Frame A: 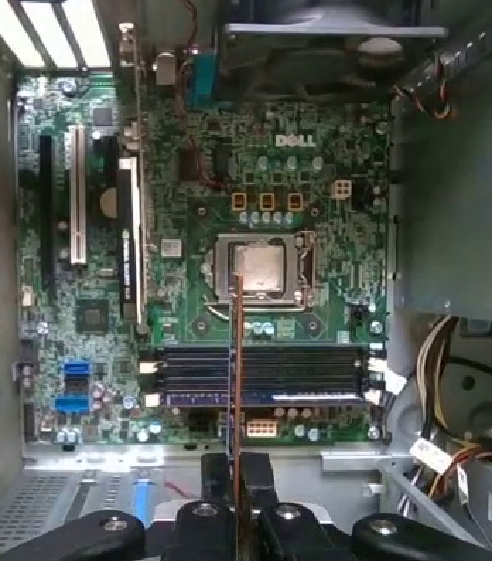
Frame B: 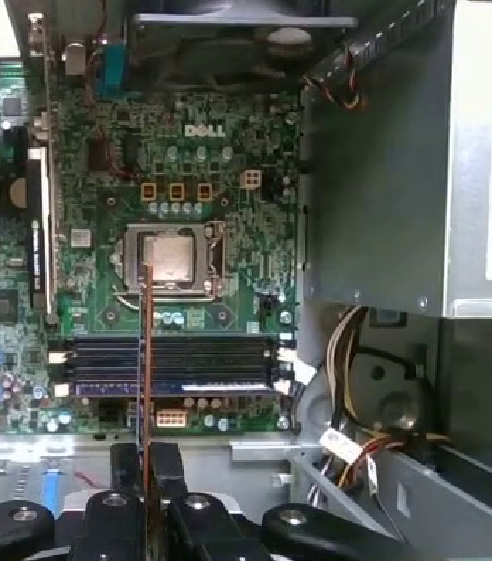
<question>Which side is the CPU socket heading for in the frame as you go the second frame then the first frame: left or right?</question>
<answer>right</answer>
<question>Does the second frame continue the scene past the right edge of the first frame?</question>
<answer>yes</answer>
